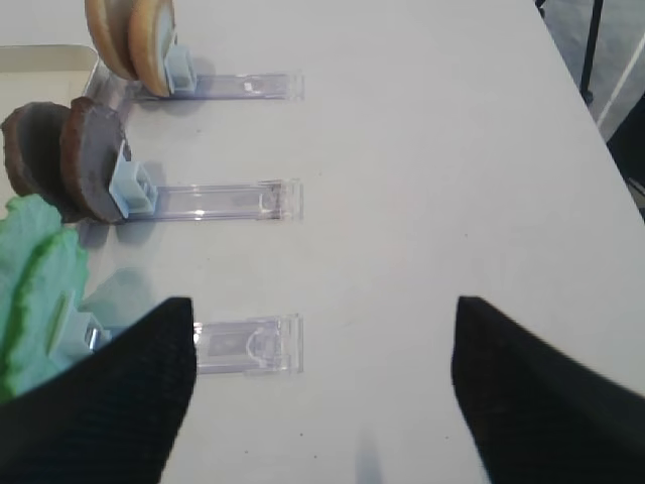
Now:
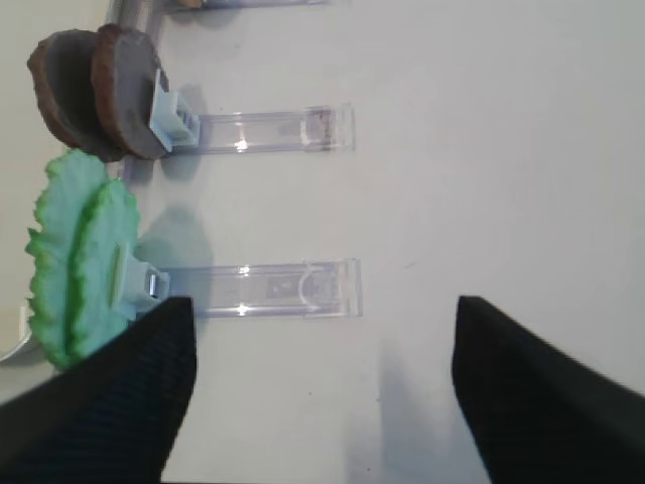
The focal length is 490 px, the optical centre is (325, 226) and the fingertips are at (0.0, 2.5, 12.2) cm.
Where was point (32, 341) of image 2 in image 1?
out of view
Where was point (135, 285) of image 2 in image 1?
[75, 335]
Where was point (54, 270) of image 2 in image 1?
[1, 295]
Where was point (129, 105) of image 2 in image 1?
[92, 167]
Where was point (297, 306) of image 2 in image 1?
[242, 362]
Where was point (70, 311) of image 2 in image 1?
[8, 340]
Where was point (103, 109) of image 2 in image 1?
[67, 166]
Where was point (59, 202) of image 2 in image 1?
[15, 233]
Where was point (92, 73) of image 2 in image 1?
[61, 135]
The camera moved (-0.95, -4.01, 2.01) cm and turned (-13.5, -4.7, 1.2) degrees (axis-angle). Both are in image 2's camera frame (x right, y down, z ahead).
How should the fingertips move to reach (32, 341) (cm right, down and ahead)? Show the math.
Match in image 1: out of view, so can't triangulate
Depth ~ 31.2 cm
Right of the camera ~ -18.4 cm
Down from the camera ~ 7.2 cm
From the fingertips = (right, down, depth) - fingertips = (-18.4, 7.2, 31.2) - (0.0, 2.5, 12.2) = (-18.4, 4.7, 19.0) cm
Between the fingers? no
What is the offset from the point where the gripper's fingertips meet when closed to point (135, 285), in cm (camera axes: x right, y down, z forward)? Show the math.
Match in image 1: (75, 335)
Lens distortion: small
Without the rotation = (75, 335) rotated by (13.5, 4.7, -1.2) degrees = (130, 220)
Parallax in y = 220 - 285 = -65 px
Pixels from centre = 220 - 226 = -6 px
Depth = (focal length * move down - pixels from centre * move ahead) / parallax = (490 * (-4.01) - (-6) * 2.01) / (-65) = (-1964.9 - (-12.06)) / (-65) = -1952.84 / (-65) = 30.0 cm
Right of the camera = (x - centre x) * depth / focal length = (135 - 325) * 30.0 / 490 = -11.6 cm
Down from the camera = (y - centre y) * depth / focal length = (285 - 226) * 30.0 / 490 = 3.6 cm
From the fingertips = (right, down, depth) - fingertips = (-11.6, 3.6, 30.0) - (0.0, 2.5, 12.2) = (-11.6, 1.1, 17.8) cm
Between the fingers? no
